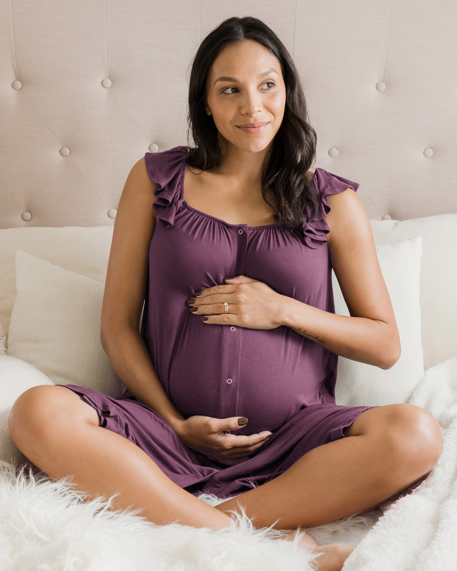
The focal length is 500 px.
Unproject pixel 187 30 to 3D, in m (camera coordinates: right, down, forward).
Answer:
(-0.15, -0.91, 1.79)

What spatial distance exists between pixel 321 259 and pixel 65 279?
0.71 meters

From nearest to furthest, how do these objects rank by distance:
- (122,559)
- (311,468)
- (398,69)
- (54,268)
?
(122,559), (311,468), (54,268), (398,69)

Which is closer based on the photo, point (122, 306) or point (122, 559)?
point (122, 559)

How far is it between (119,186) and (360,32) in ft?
3.38

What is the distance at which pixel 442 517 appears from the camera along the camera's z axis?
2.76ft

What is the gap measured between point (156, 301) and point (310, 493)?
0.57 metres

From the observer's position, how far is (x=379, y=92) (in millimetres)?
1820

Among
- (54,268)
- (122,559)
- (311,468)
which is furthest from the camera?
(54,268)

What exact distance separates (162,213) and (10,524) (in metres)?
0.76

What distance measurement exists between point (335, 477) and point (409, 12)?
160 centimetres

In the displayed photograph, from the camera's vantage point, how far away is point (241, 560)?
76cm

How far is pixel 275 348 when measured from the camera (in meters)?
1.21

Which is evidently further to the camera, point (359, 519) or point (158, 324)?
point (158, 324)

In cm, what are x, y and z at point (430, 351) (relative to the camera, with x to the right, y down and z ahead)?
(60, 20, 149)

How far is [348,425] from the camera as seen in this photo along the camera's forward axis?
41.3 inches

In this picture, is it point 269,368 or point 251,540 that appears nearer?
point 251,540

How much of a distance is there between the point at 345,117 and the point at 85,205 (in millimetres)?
1018

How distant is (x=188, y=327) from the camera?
1213 mm

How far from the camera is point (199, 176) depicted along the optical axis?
1.36m

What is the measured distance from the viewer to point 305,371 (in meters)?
1.25

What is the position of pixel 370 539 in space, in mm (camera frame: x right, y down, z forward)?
(232, 418, 819)

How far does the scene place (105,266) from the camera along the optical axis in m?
1.60
